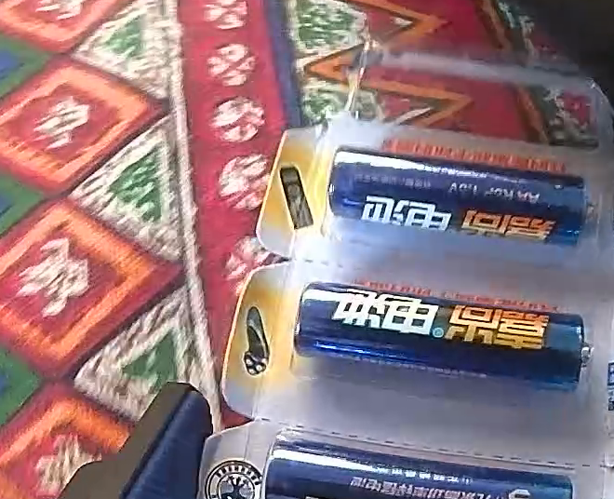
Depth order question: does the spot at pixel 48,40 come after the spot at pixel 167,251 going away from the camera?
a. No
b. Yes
b
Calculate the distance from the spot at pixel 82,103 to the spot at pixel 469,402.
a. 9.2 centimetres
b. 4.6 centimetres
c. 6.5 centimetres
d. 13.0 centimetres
d
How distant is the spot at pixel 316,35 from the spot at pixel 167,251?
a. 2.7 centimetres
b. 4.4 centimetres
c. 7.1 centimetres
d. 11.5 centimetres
c
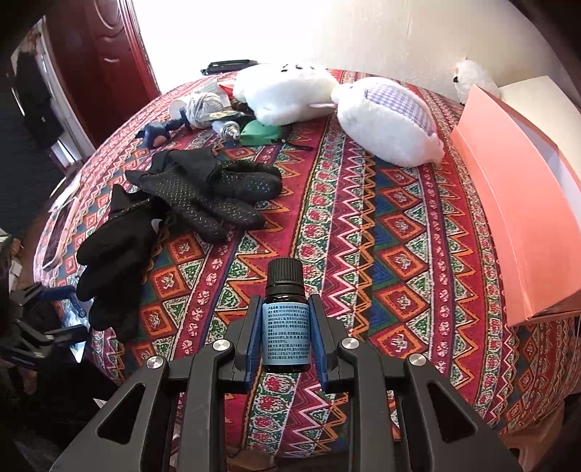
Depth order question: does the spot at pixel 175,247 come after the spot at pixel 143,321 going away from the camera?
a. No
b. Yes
b
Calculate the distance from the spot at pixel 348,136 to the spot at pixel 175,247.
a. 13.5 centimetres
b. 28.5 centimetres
b
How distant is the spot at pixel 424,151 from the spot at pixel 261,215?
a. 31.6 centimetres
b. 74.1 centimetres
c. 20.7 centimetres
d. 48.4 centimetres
c
